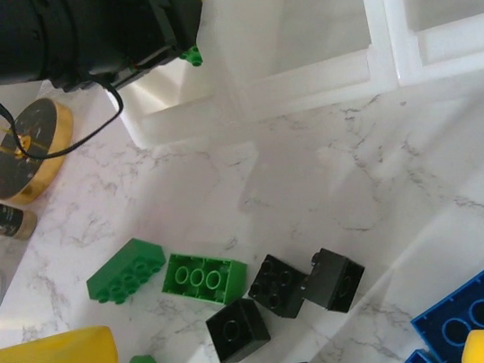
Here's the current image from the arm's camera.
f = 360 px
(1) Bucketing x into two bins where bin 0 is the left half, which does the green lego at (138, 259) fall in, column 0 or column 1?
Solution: column 0
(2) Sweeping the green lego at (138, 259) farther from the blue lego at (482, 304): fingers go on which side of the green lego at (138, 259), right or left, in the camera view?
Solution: right
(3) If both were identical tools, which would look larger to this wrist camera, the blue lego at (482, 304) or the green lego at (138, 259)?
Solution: the blue lego
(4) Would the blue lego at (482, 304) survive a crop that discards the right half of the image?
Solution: no
